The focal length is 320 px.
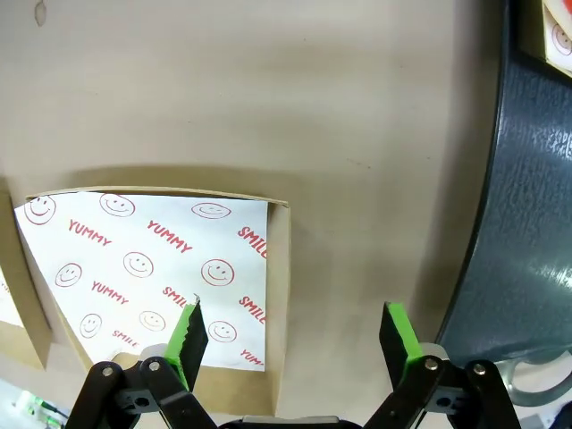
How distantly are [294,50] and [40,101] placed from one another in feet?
0.459

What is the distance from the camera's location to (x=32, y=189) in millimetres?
154

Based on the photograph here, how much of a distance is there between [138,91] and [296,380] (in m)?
0.202

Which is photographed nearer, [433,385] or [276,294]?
[433,385]

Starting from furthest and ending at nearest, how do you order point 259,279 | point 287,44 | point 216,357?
point 216,357, point 259,279, point 287,44

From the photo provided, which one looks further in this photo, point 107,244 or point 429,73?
point 107,244

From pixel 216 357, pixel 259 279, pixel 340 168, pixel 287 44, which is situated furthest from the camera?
pixel 216 357

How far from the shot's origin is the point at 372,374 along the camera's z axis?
20.4cm

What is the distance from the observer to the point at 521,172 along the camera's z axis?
0.138m

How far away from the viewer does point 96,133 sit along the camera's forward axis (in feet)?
0.465

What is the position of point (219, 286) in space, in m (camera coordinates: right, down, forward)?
(-0.037, 0.036, 0.176)

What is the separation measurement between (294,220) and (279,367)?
0.086 metres

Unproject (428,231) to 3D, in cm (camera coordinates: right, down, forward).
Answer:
(7.5, 0.5, 16.0)

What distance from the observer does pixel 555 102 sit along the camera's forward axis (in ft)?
0.398

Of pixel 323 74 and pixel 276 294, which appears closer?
pixel 323 74

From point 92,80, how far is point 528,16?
0.660 feet

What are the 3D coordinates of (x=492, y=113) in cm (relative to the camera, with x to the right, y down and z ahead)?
(10.3, -5.4, 13.3)

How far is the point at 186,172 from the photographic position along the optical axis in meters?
0.150

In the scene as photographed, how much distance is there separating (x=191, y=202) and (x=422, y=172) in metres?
0.109

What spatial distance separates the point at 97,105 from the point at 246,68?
0.254ft

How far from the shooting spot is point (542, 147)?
5.19 inches

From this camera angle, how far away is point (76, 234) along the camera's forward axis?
13.9cm

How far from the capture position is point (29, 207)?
12.1 centimetres
